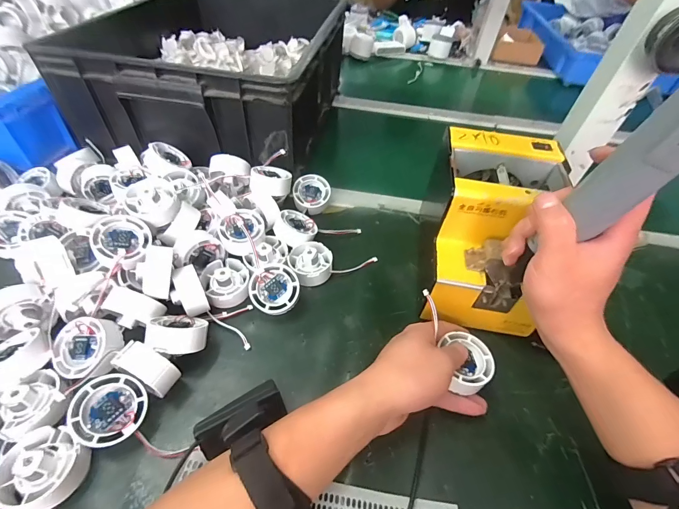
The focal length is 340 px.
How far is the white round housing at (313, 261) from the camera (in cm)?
41.6
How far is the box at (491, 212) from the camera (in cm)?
37.7
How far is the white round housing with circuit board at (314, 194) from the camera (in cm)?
49.6
